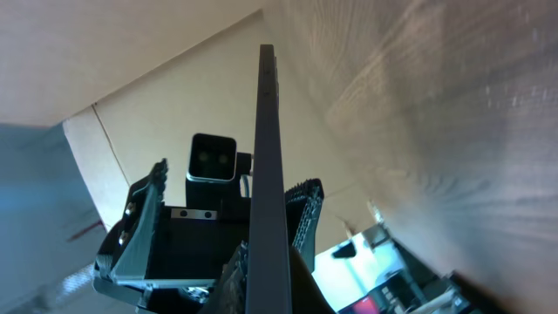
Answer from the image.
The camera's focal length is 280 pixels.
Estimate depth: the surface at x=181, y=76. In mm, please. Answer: 941 mm
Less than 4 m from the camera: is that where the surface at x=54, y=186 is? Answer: Yep
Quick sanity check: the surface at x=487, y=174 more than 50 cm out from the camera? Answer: Nope
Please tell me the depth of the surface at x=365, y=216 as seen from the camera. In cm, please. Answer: 93.8 cm
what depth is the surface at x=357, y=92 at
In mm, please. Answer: 454 mm
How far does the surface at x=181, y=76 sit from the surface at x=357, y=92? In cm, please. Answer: 68.0 cm
